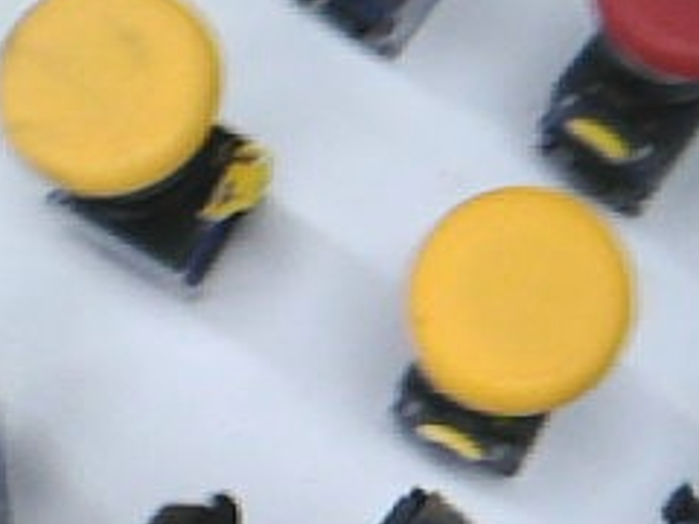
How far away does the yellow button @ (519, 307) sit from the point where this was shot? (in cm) approx. 23.2 cm
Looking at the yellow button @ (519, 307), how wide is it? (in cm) approx. 3.7 cm
